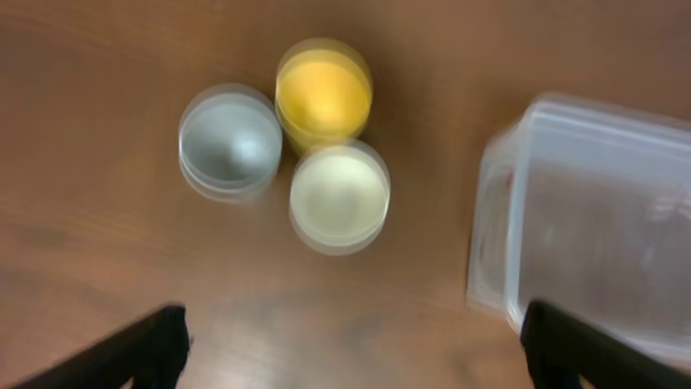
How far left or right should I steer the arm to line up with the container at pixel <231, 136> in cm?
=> left 10.3 cm
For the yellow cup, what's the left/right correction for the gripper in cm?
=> left 2.1 cm
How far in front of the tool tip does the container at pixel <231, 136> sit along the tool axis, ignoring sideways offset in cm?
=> about 23.0 cm
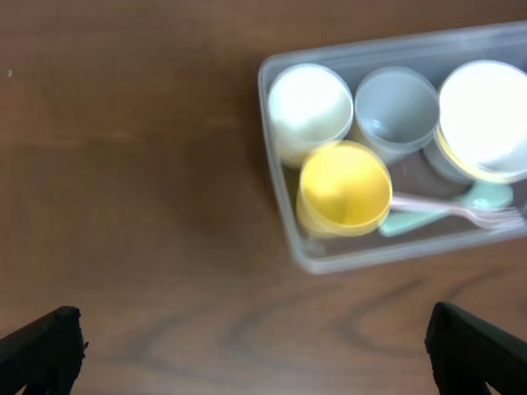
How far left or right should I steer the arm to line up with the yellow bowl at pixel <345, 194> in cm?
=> right 9.0 cm
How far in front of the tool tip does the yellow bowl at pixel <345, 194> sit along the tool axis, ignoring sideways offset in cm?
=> about 23.0 cm
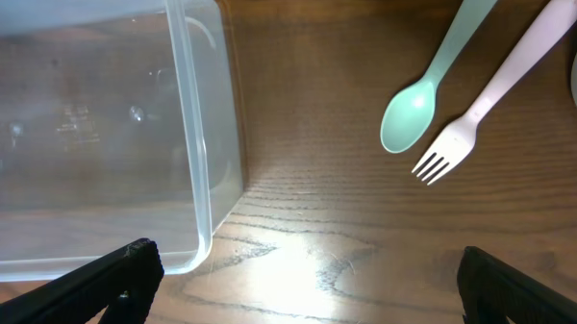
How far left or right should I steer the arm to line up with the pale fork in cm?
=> right 10.8 cm
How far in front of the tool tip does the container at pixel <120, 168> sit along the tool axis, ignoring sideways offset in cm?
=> about 17.0 cm
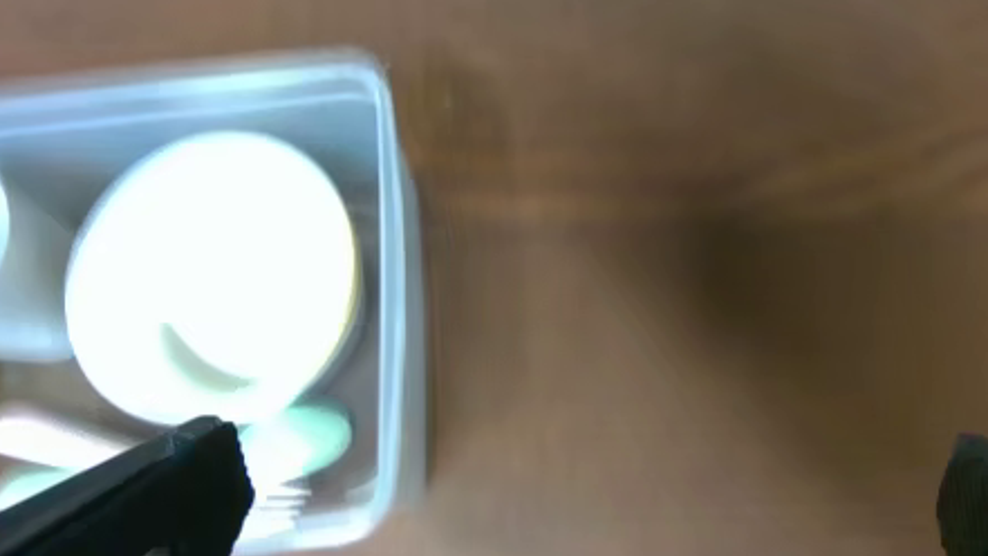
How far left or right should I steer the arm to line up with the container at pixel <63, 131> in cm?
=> left 22.1 cm
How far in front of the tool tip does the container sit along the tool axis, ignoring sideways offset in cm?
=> about 22.0 cm
